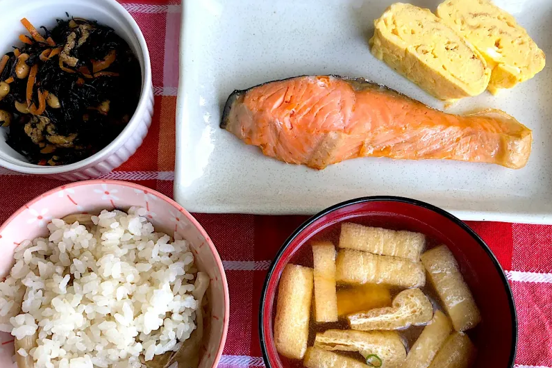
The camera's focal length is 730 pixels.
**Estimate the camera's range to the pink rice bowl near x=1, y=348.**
~31.1 cm

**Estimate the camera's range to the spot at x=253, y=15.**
~36.9 cm

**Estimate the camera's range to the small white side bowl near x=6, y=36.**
~34.0 cm

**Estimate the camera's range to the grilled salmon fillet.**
~35.1 cm

